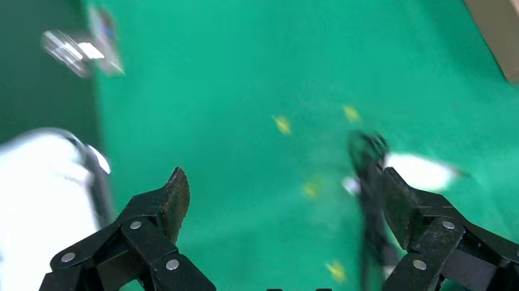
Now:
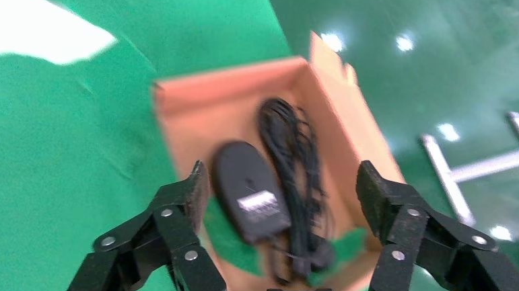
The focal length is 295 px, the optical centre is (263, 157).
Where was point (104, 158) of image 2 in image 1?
out of view
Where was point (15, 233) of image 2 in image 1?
out of view
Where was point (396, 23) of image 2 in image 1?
out of view
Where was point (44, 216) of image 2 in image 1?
out of view
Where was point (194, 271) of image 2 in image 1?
on the gripper
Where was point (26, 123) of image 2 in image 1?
out of view
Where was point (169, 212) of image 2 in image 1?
on the gripper
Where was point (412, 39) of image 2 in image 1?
out of view
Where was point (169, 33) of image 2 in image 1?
out of view
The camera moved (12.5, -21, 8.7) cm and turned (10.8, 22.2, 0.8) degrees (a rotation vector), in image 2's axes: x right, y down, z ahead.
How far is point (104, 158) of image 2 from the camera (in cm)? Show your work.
In image 1: out of view, so can't triangulate
Depth by eye ≈ 29.6 cm
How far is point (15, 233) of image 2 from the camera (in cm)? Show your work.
In image 1: out of view, so can't triangulate
Depth by eye ≈ 25.0 cm
